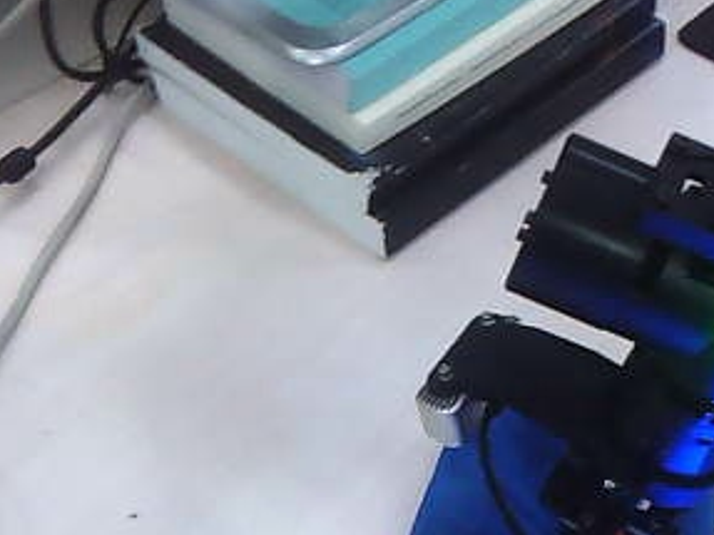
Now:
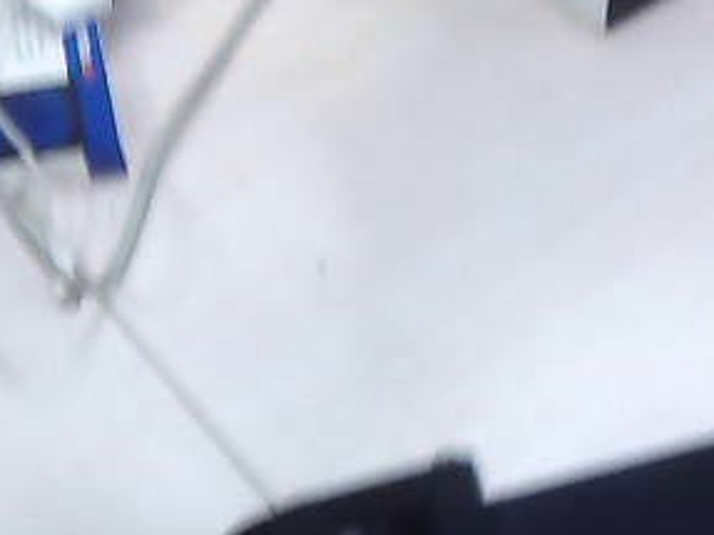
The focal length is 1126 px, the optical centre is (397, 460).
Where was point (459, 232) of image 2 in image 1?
[267, 466]
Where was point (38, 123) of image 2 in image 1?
out of view
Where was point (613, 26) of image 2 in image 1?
[392, 255]
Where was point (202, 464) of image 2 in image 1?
out of view
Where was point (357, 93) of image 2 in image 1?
[154, 338]
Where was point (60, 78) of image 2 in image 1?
out of view
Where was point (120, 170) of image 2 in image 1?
out of view
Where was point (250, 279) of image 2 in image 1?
out of view
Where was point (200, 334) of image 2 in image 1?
out of view
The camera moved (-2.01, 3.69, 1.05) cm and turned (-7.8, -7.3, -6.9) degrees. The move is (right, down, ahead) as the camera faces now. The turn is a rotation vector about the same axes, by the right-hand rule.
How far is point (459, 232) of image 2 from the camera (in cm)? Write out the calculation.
In image 1: (267, 466)
Lens distortion: small
Without the rotation = (267, 466) rotated by (7.8, 7.3, 6.9) degrees = (420, 305)
Shift in y = 305 - 232 = 73 px
Pixels from centre = 305 - 460 = -155 px
Depth = (focal length * move down - pixels from centre * move ahead) / shift = (1126 * 3.69 - (-155) * 1.05) / 73 = (4154.94 - (-162.75)) / 73 = 4317.69 / 73 = 59.1 cm
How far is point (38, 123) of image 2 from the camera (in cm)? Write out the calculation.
In image 1: out of view, so can't triangulate
Estimated depth ≈ 59.6 cm
